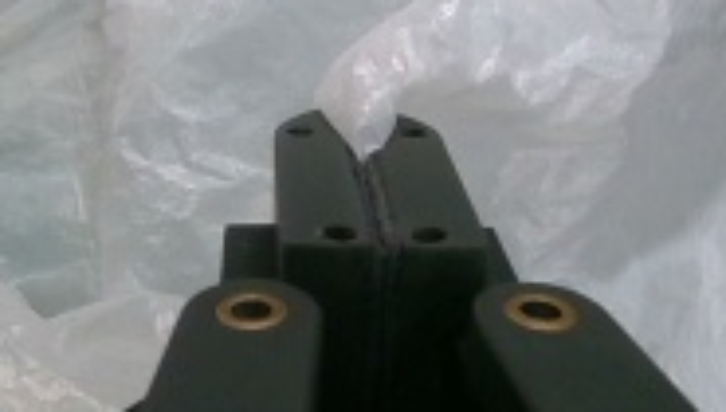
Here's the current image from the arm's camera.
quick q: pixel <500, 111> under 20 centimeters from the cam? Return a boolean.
True
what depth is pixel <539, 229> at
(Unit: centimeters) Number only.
14.6
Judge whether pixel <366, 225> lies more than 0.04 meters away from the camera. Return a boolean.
True
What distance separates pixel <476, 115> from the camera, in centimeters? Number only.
14.5
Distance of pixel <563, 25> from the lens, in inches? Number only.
6.3
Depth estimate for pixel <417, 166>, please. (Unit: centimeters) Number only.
10.6
